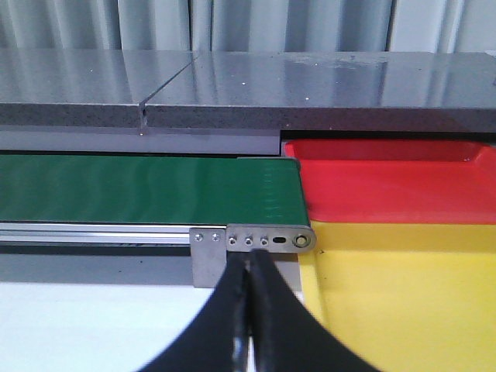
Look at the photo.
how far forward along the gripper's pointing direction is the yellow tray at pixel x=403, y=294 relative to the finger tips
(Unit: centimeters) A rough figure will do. 20 cm
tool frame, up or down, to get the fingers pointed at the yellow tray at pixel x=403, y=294 down
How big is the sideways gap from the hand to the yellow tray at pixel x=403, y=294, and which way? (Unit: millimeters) 142 mm to the right
